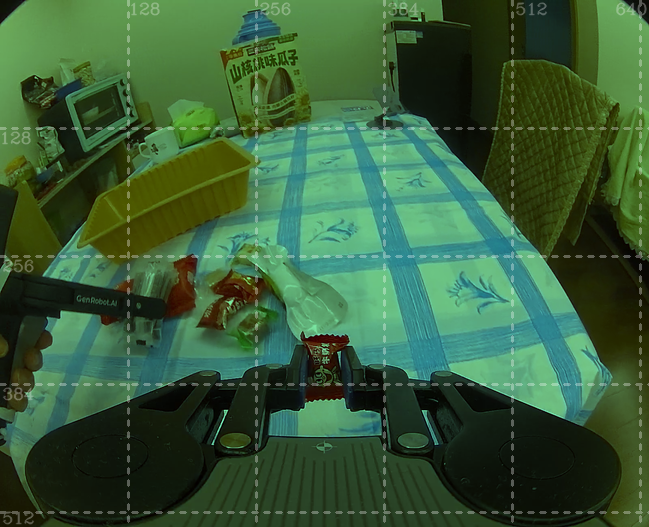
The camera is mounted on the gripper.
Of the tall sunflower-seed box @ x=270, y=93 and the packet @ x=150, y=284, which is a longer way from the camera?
tall sunflower-seed box
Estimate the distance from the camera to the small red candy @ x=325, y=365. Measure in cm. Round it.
13
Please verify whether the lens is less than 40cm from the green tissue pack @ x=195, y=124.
No
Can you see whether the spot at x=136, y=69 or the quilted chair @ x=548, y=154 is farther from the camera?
spot at x=136, y=69
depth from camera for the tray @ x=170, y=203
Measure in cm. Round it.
34
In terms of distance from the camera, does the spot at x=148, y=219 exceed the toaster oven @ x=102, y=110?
No
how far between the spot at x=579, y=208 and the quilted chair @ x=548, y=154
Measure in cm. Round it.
17
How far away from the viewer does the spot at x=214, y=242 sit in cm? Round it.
36
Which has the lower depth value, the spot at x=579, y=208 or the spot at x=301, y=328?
spot at x=301, y=328
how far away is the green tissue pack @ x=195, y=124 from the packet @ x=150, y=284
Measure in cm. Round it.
68
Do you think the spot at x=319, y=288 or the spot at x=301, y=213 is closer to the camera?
spot at x=319, y=288
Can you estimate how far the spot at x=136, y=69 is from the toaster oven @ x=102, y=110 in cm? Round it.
30
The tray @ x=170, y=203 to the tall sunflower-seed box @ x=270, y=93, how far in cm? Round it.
46
